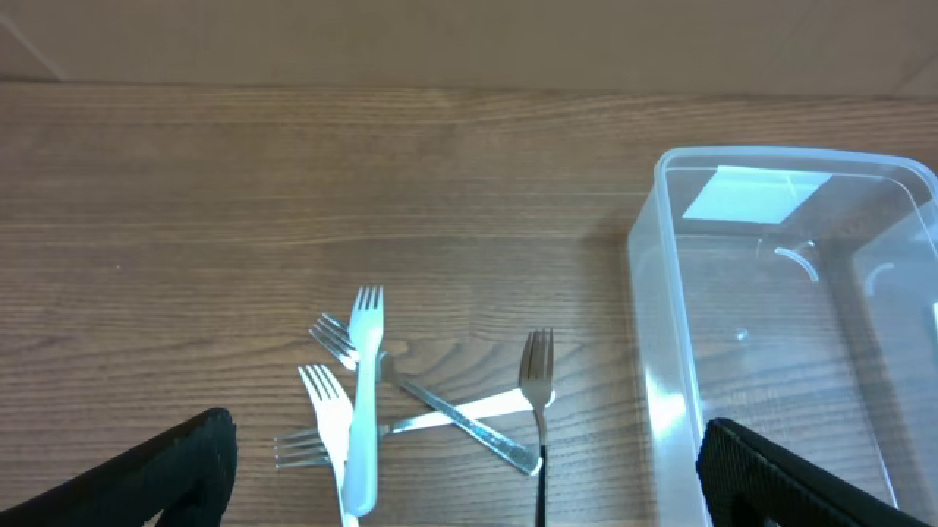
Input: In image terms, is the dark handle near (543, 477) left of the end effector? Write 1 for yes and 0 for no.
Output: 0
Input: How far is the dark handle near (543, 477) in front of your fingers, counting only the direction they point? Answer in cm.
Output: The approach-axis offset between the TCP and the dark handle near (543, 477) is 15.5 cm.
Input: How far must you still advance to be level with the metal fork near (535, 374)? Answer in cm.
Output: Ignoring sideways offset, the metal fork near (535, 374) is ahead of the fingertips along the gripper's pointing direction by 21.0 cm.
Input: What lateral offset do the fingertips have to make up to be aligned with the metal fork near (535, 374)? Answer in cm.
Output: The arm's lateral step to align the jaws with the metal fork near (535, 374) is 4.8 cm to the right.
